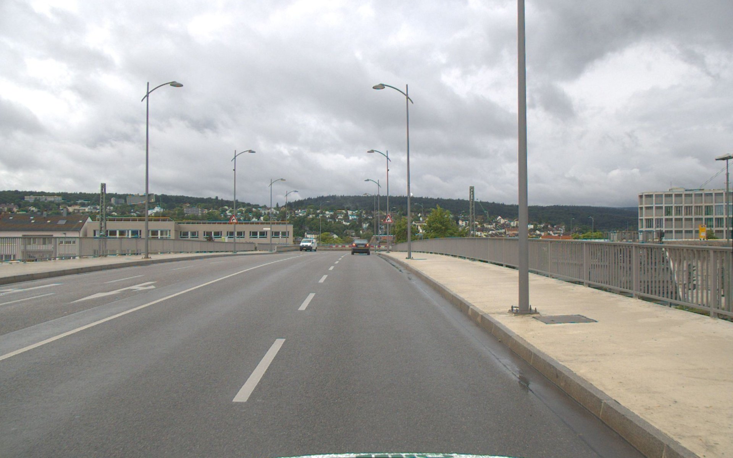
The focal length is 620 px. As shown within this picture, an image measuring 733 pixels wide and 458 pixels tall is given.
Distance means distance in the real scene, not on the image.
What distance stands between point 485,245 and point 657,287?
1411 centimetres

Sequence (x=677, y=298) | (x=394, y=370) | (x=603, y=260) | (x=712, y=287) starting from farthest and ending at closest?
(x=603, y=260)
(x=677, y=298)
(x=712, y=287)
(x=394, y=370)

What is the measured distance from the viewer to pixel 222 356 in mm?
7622

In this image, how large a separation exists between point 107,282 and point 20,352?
9612 millimetres

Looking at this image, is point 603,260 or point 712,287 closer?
point 712,287

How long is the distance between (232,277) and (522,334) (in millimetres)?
11806

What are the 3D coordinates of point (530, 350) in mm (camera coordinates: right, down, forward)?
(1941, 1462, 7550)

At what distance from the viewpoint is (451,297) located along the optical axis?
44.7ft

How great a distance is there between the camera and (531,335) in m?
8.49

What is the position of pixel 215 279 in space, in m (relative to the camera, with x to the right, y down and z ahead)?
(-4.44, 1.47, 17.39)

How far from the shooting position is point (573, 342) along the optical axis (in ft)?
25.8

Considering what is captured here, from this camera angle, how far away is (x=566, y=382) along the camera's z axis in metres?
6.03

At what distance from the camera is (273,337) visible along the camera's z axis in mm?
8896

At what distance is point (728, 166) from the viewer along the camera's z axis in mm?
33951

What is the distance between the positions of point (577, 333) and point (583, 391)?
2.81m

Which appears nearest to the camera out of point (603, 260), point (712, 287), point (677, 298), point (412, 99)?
point (712, 287)

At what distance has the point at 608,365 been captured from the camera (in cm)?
662

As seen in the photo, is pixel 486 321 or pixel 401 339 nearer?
pixel 401 339

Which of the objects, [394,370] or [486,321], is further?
[486,321]

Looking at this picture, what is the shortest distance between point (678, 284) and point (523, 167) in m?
3.03

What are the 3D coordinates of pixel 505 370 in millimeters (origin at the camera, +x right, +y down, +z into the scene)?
(1548, 1609, 7159)

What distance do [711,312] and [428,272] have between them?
11.1 meters

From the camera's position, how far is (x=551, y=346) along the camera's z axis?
25.2 ft
